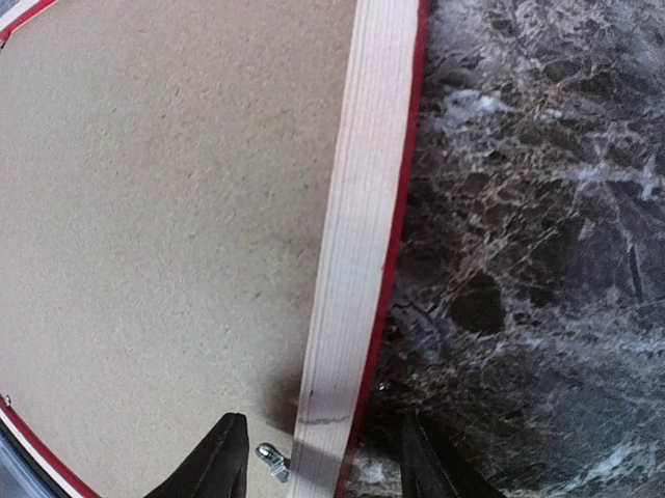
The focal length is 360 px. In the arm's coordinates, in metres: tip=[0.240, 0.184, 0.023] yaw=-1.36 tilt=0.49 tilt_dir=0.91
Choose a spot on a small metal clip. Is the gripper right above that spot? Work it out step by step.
Small metal clip: at (277, 462)
Where the gripper would land: (327, 425)
Offset right in the image ≈ -0.021 m
Offset up in the image ≈ -0.024 m
Image right, in the arm's axes = (cos(yaw), sin(yaw)) = (cos(-1.36), sin(-1.36)) = (0.209, -0.978)
Image up, in the arm's axes = (-sin(yaw), cos(yaw)) = (0.978, 0.209)
Move = offset right × image right + offset up × image up = -0.021 × (0.209, -0.978) + (-0.024) × (0.978, 0.209) = (-0.028, 0.016) m
New position = tip + move = (0.240, 0.184) + (-0.028, 0.016) = (0.212, 0.200) m
Length of the move = √((-0.028)² + 0.016²) = 0.032 m
Lined up (within 0.02 m)? 0.032 ≥ 0.02, so no
